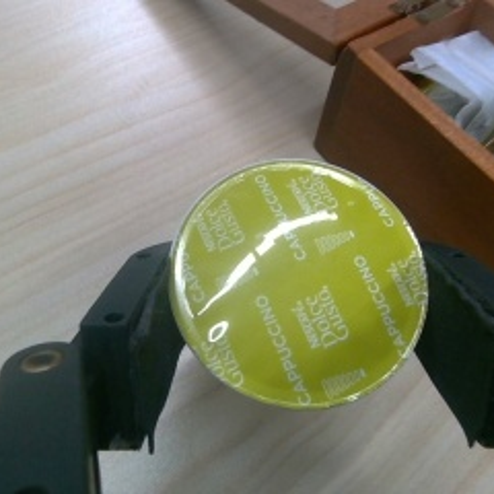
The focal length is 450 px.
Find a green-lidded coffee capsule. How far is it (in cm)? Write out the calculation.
Pixel: (299, 293)
Edge pixels: (171, 285), (425, 285)
Apparent size = 425 − 171 = 254 px
Real size ≈ 4.8 cm
Distance from the camera = focal length × real size ÷ apparent size = 450 × 4.8 ÷ 254 = 8.5 cm
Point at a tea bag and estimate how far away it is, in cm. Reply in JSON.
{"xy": [478, 77], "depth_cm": 14.7}
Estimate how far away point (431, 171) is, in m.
0.138
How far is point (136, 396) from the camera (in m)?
0.071
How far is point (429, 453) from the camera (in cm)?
13.5
